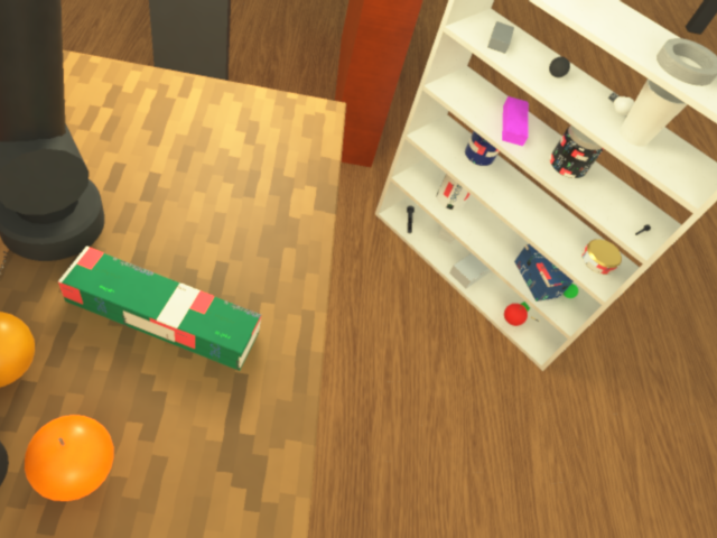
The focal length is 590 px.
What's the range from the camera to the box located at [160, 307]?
20.5 inches
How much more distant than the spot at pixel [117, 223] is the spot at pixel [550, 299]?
36.8 inches
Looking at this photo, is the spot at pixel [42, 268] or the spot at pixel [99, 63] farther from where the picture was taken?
the spot at pixel [99, 63]
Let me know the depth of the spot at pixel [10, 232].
21.0 inches
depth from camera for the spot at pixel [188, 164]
26.7 inches
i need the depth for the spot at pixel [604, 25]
44.3 inches
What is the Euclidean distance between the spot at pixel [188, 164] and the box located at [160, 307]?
8.8 inches
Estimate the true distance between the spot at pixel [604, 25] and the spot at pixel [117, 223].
38.4 inches
